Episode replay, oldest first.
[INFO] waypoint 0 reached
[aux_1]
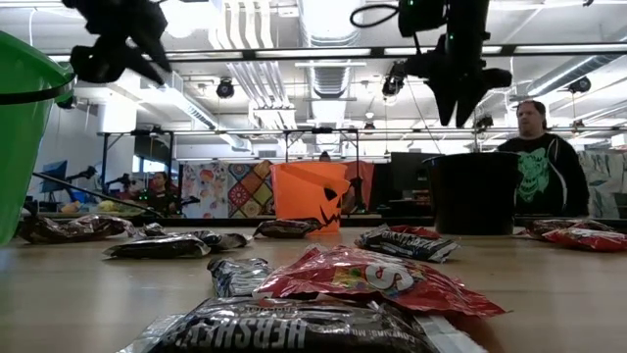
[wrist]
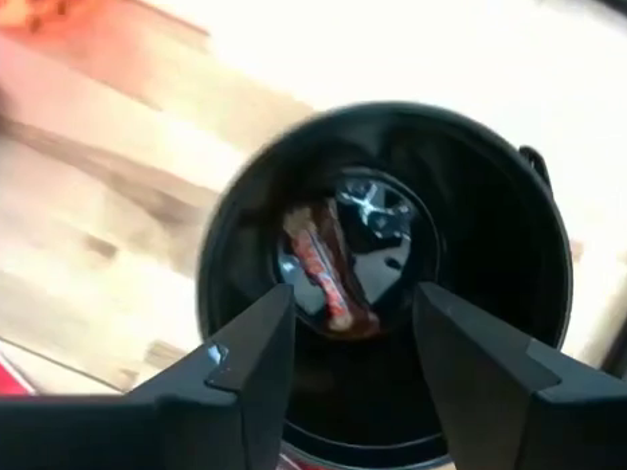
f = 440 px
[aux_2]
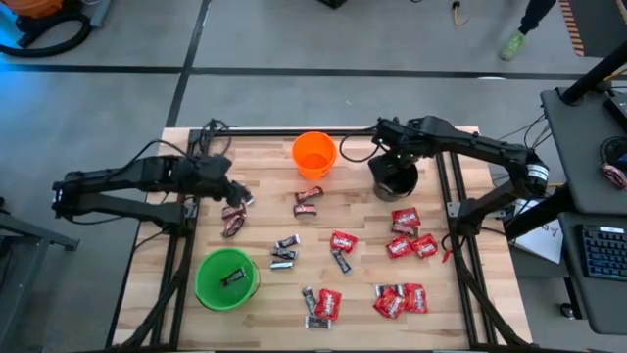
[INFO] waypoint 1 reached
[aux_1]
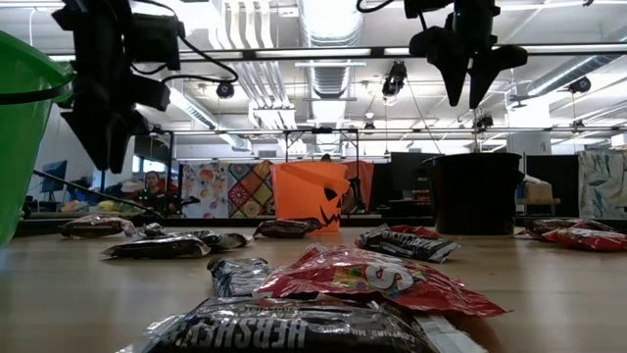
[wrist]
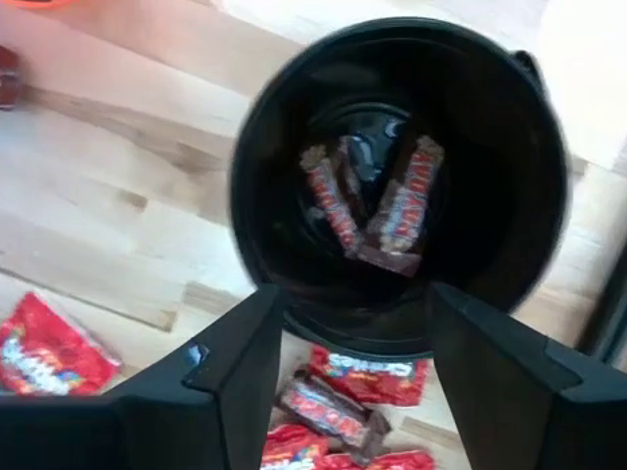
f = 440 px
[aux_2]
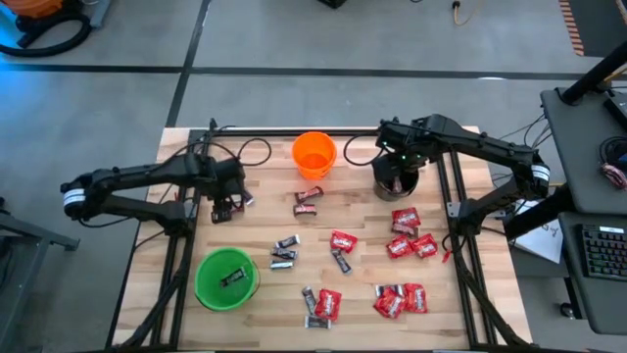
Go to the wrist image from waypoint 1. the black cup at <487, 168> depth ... 9 inches
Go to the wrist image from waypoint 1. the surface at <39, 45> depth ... 11 inches
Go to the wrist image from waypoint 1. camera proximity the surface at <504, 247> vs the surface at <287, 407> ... the surface at <504, 247>
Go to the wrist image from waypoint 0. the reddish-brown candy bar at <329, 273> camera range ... 10 inches
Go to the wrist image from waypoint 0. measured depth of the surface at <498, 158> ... 7 inches
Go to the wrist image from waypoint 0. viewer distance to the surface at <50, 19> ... 10 inches
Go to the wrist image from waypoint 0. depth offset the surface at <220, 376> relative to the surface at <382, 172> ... -8 inches
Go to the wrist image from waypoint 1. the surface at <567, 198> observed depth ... 7 inches
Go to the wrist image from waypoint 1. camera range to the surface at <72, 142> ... 12 inches
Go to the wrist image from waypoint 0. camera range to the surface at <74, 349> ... 11 inches
